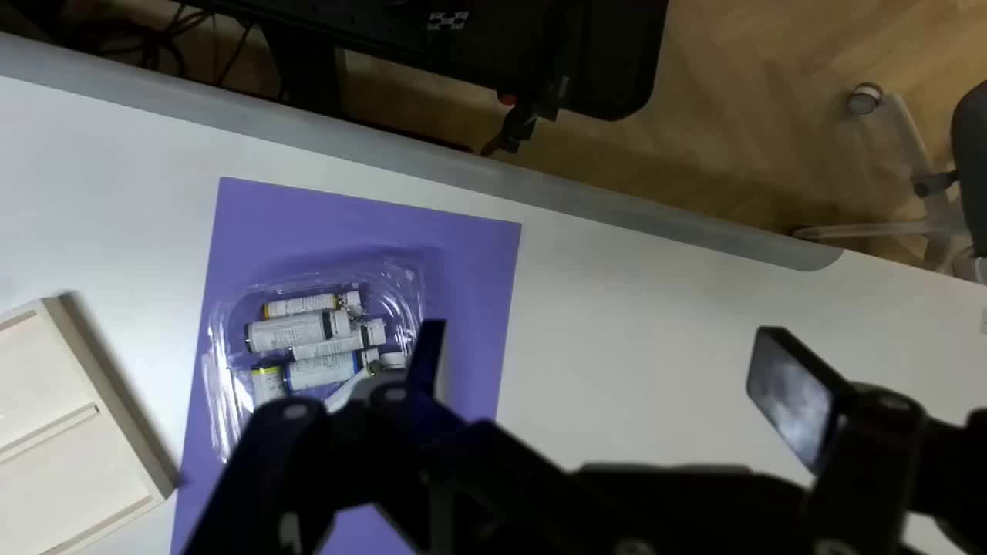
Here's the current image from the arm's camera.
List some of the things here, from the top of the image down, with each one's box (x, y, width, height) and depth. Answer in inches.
1. purple sheet: [171, 178, 349, 377], 20.3 in
2. clear plastic container: [200, 254, 226, 208], 18.4 in
3. small white bottle: [261, 291, 101, 28], 18.7 in
4. white wooden tray: [0, 298, 174, 257], 17.4 in
5. small white bottle: [244, 310, 111, 42], 17.7 in
6. small white bottle: [289, 318, 97, 43], 18.6 in
7. small white bottle: [284, 348, 95, 44], 18.0 in
8. small white bottle: [251, 365, 37, 45], 17.6 in

